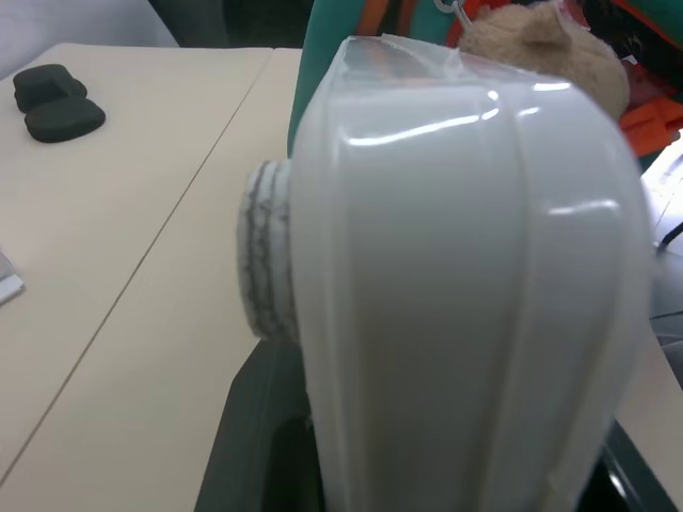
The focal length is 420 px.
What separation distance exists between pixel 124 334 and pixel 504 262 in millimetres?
309

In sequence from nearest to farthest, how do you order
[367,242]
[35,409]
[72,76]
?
[367,242], [35,409], [72,76]

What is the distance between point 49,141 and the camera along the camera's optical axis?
1.527 feet

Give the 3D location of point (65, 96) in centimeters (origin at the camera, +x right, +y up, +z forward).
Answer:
(-34.4, 20.2, 51.8)

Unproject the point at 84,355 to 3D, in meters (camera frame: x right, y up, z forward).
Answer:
(-0.177, -0.068, 0.288)

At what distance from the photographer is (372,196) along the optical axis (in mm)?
51

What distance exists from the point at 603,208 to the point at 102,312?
0.338m

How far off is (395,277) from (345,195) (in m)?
0.012

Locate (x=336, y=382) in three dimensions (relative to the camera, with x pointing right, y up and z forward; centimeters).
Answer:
(-0.1, -1.6, 5.5)

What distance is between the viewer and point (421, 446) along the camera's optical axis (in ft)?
0.188

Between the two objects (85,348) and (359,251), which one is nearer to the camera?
(359,251)

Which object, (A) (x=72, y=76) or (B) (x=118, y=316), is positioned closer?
(B) (x=118, y=316)

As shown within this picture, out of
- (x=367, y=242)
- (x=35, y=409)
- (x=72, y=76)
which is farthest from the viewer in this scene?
(x=72, y=76)

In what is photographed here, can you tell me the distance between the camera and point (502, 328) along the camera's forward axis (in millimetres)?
53

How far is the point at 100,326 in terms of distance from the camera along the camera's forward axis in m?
0.305

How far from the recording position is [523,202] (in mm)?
51

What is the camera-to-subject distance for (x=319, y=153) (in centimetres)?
5.4

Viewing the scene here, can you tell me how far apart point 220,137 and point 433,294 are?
1.534 feet

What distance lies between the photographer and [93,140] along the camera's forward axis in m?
0.469

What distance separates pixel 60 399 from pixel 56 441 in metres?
0.027

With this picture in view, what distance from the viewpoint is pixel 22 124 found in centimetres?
48.9

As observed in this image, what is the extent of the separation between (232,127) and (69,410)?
336 millimetres

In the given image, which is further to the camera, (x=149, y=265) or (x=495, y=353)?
(x=149, y=265)
